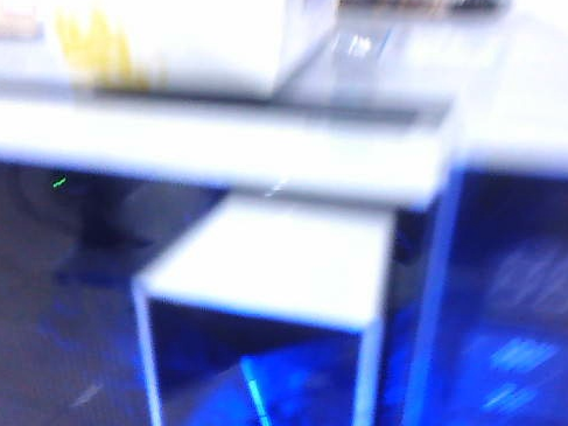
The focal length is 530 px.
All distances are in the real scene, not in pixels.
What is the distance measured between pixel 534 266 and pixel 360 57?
0.388ft

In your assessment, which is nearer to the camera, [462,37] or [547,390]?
[547,390]

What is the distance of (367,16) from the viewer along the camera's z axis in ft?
1.036

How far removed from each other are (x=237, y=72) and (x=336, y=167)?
0.043m

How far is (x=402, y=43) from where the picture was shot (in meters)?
0.239

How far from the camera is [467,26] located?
0.945 ft

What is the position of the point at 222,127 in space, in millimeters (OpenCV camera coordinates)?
(-16, -22, 136)

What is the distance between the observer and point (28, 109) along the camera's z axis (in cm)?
15.0

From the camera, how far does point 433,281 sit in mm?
131

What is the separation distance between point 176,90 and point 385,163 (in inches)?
2.48

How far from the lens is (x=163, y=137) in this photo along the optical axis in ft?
0.433

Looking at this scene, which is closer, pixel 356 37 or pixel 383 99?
pixel 383 99

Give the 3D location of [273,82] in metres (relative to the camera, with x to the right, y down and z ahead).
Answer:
(-0.003, -0.034, 0.141)

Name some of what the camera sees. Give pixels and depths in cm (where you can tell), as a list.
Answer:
- box [169,19]: 13.6 cm
- handle strip [265,424]

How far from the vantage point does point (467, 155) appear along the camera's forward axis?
0.123 meters

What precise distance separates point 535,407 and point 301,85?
0.378 feet

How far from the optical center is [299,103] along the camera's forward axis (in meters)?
0.150
